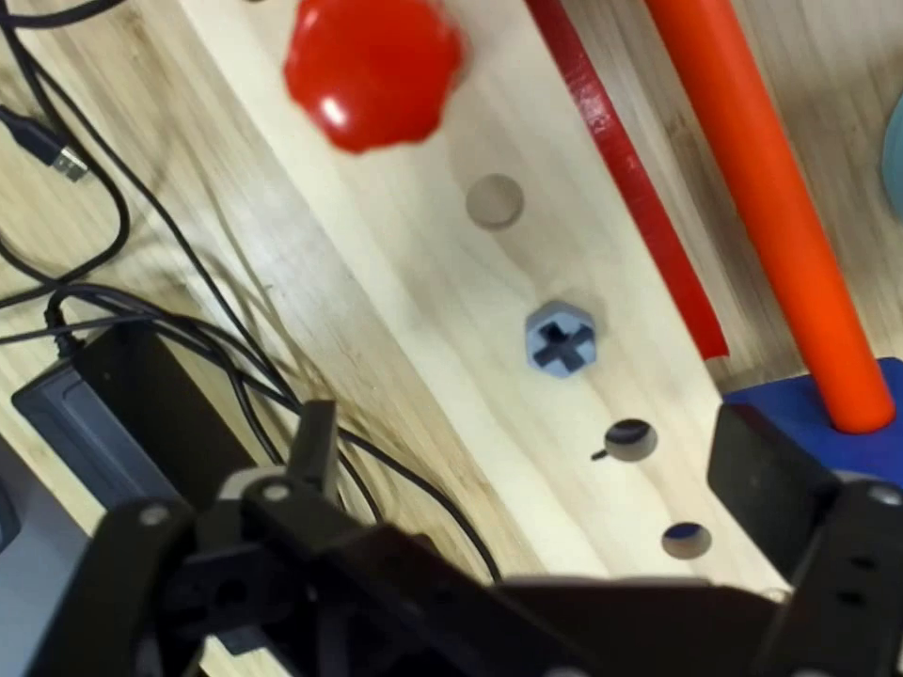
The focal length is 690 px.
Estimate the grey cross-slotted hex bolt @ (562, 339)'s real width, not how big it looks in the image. About 0.017 meters
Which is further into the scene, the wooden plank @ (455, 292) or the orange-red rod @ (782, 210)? The orange-red rod
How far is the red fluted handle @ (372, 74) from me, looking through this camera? About 0.088 meters
